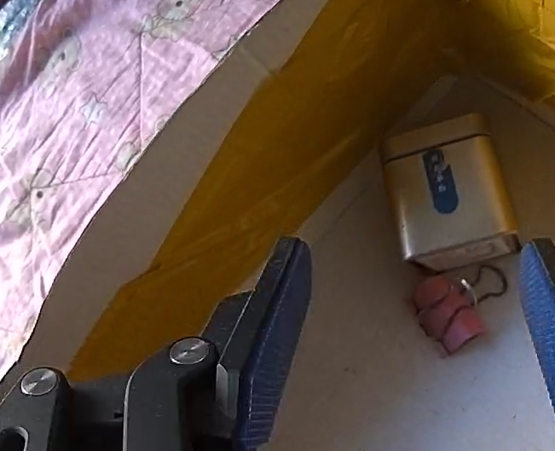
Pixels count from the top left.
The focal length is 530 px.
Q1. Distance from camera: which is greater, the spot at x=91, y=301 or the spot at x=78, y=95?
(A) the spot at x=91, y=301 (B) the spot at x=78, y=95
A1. (B)

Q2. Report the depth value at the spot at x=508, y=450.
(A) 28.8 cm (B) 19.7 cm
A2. (B)

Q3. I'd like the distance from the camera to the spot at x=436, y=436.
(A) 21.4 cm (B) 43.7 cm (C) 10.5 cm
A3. (A)

